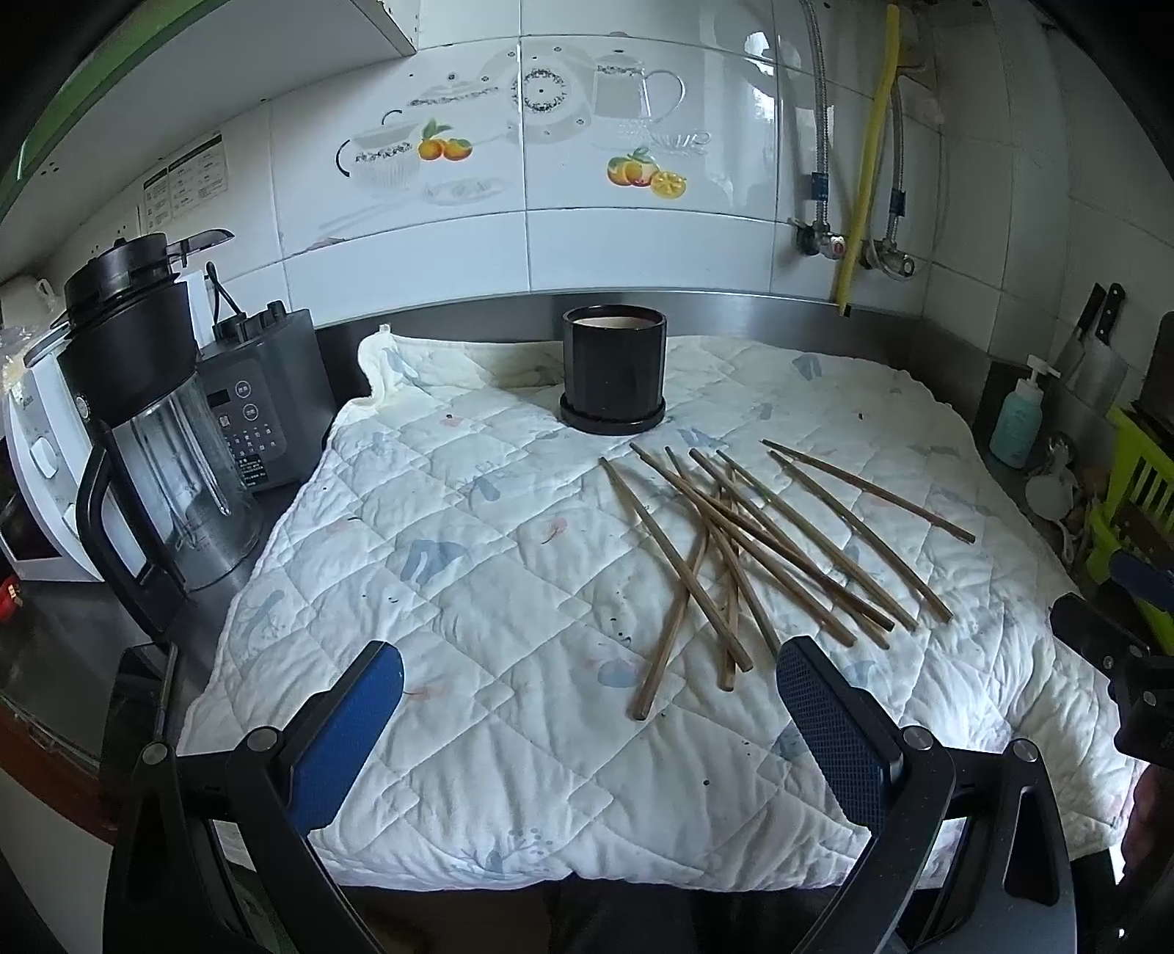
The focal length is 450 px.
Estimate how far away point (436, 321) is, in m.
0.500
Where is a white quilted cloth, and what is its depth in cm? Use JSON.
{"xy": [456, 573], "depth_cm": 29.7}
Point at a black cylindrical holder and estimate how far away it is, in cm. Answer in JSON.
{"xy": [613, 368], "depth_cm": 41.1}
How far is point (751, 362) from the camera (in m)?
0.552
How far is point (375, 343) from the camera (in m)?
0.478
